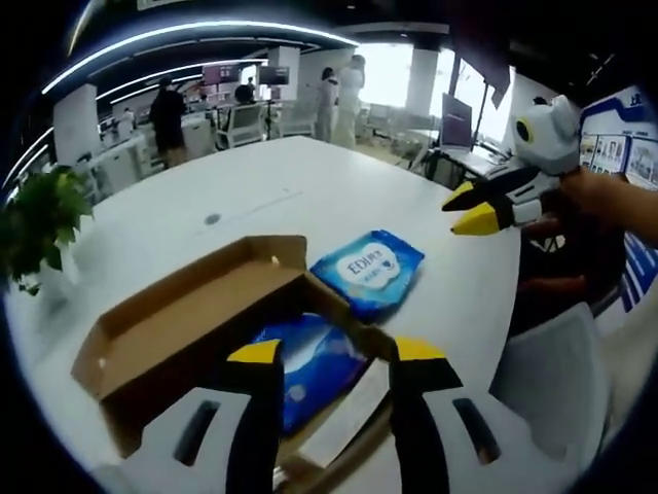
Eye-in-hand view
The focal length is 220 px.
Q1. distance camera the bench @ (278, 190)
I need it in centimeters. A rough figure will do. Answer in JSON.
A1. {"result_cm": 56}

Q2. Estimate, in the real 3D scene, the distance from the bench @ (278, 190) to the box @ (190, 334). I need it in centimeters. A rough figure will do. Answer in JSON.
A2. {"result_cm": 46}

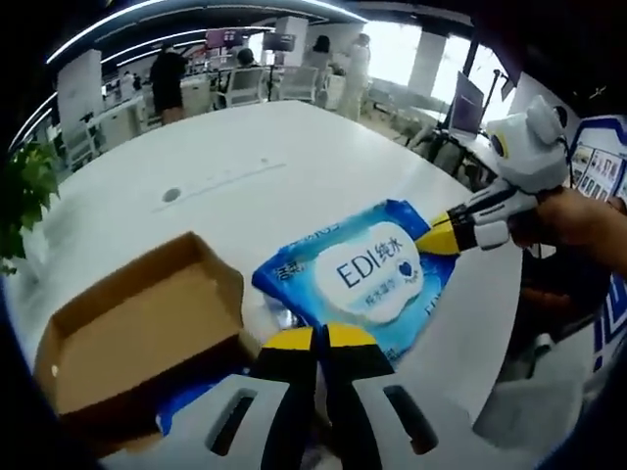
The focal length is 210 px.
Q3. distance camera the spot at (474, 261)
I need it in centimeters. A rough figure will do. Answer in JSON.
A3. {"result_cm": 31}

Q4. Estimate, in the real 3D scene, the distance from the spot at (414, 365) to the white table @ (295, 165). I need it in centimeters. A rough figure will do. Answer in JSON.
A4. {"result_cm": 42}

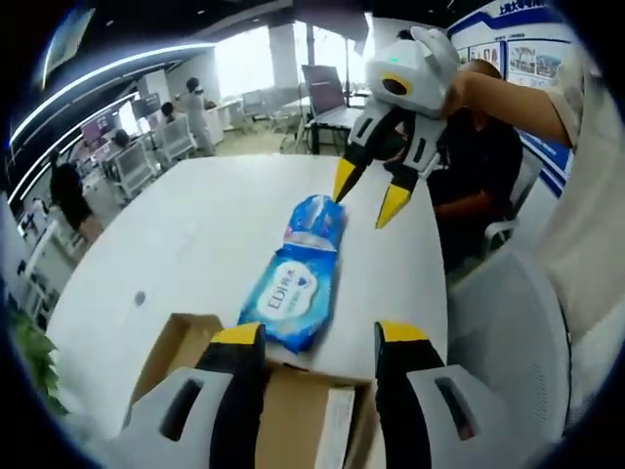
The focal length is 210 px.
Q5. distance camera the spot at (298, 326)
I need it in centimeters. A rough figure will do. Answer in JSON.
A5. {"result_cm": 25}

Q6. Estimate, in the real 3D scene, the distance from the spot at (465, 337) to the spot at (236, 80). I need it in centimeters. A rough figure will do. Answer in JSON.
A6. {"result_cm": 568}

